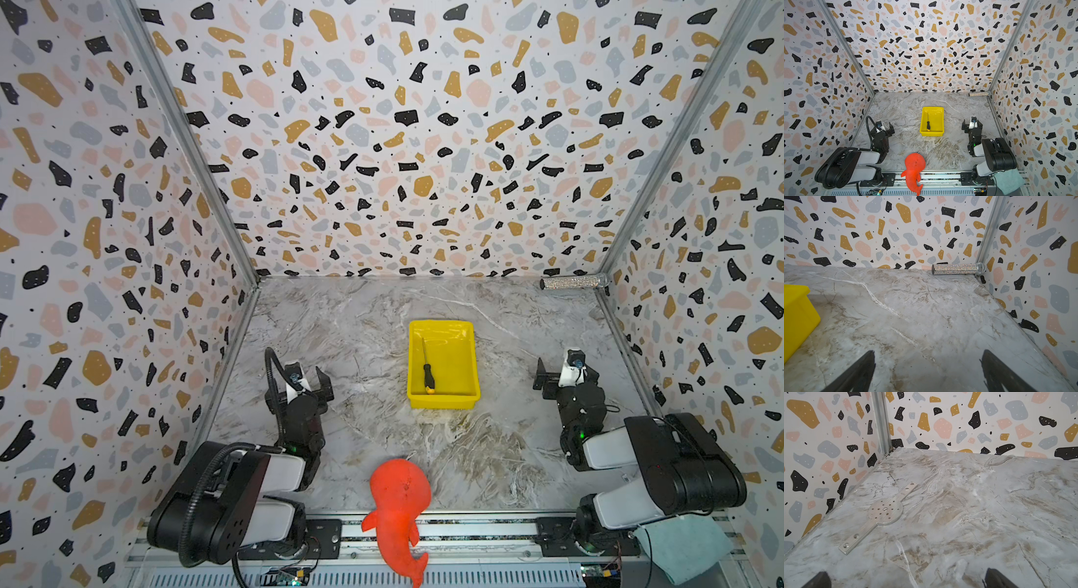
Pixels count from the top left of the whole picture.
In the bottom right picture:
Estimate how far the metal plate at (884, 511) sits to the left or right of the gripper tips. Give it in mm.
41 millimeters to the left to line up with the metal plate at (884, 511).
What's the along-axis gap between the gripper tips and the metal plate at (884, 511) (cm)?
18.7 centimeters in the pointing direction.
